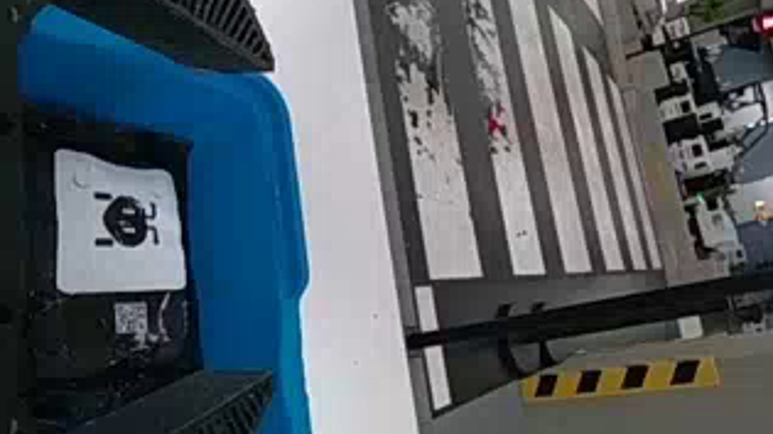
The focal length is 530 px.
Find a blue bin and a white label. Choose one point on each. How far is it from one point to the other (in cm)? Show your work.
Blue bin: pixel (92, 77), depth ≈ 24.1 cm
White label: pixel (121, 248), depth ≈ 24.5 cm
Difference across the image ≈ 8.0 cm
Depth difference = 24.5 − 24.1 = 0.4 cm
Total distance = √(difference across the image² + depth difference²) = √(8.0² + 0.4²) = 8.0 cm
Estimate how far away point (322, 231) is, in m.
0.409
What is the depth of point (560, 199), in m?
3.450
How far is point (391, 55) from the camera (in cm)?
206.6
